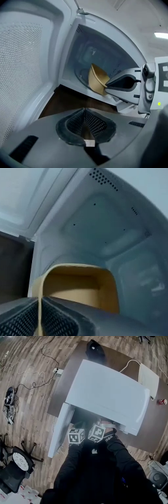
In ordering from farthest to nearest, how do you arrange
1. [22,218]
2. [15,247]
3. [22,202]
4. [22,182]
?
[15,247], [22,218], [22,202], [22,182]

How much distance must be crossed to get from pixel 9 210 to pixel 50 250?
0.13 m

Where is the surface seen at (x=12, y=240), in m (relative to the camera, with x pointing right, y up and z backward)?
(-0.173, 0.028, -0.196)

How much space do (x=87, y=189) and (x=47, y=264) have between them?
0.15 m

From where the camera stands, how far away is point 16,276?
0.556ft

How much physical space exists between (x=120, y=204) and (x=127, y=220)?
0.206 ft

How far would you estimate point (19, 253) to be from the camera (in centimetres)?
19.9

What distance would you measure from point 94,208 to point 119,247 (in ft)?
0.55

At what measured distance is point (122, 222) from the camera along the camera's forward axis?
10.15 inches

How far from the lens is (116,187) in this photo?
0.516 feet

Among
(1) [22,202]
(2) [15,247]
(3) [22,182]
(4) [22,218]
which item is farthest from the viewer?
(2) [15,247]

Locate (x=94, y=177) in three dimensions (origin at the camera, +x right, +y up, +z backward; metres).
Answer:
(0.024, 0.110, -0.135)

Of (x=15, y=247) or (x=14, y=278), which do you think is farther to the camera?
(x=15, y=247)

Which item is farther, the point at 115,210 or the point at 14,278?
the point at 115,210

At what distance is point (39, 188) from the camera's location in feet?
0.44

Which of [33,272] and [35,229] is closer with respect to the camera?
[33,272]

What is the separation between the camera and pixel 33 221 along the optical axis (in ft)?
0.60

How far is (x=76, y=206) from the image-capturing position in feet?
0.58

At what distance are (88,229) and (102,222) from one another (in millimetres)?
38

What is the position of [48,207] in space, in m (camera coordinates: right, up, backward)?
(-0.062, 0.084, -0.166)

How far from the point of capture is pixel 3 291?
13.6cm

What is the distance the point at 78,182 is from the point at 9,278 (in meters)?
0.22

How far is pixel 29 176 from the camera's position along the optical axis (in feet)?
0.38
